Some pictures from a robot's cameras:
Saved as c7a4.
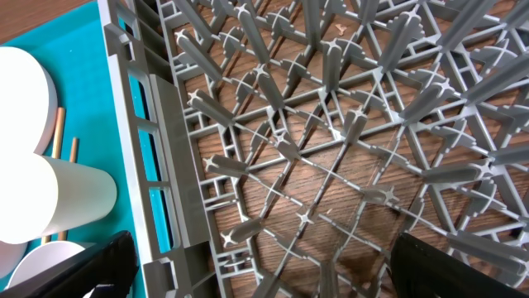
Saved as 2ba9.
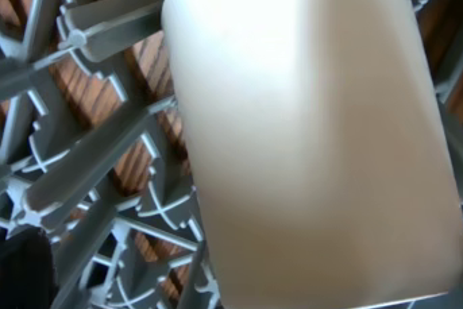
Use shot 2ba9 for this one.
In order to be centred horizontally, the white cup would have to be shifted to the left.
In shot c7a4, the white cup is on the left.
